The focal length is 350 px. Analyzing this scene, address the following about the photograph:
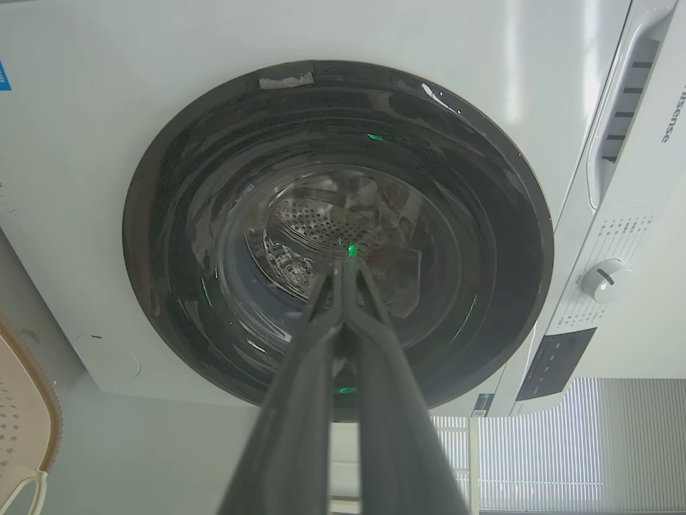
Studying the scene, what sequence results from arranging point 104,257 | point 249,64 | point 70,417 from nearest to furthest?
1. point 249,64
2. point 104,257
3. point 70,417

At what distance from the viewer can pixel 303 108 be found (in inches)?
12.74

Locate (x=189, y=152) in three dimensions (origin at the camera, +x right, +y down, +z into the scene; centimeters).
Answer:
(-16.3, -11.1, 37.1)

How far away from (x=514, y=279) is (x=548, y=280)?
40mm

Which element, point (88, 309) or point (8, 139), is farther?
point (88, 309)

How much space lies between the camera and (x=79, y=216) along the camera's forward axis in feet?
1.458

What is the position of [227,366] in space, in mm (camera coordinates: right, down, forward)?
(-165, 157, 511)

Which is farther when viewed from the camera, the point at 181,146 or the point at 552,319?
the point at 552,319

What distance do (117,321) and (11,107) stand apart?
0.309 metres

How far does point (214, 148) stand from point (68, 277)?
322 mm

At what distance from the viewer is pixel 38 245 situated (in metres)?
0.477

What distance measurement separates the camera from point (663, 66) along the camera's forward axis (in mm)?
313

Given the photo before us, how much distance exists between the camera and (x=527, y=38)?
0.975ft

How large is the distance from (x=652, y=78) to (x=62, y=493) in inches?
39.05

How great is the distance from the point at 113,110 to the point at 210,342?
0.308m

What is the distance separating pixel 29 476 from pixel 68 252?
10.84 inches

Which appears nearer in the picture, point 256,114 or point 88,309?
point 256,114

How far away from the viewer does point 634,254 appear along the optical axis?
44.3cm

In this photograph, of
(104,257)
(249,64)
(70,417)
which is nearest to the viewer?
(249,64)

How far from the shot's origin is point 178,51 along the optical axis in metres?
0.332

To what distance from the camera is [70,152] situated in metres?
0.400

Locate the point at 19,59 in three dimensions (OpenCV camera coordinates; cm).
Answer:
(-34.0, -20.8, 35.1)

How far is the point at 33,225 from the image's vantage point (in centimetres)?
46.0
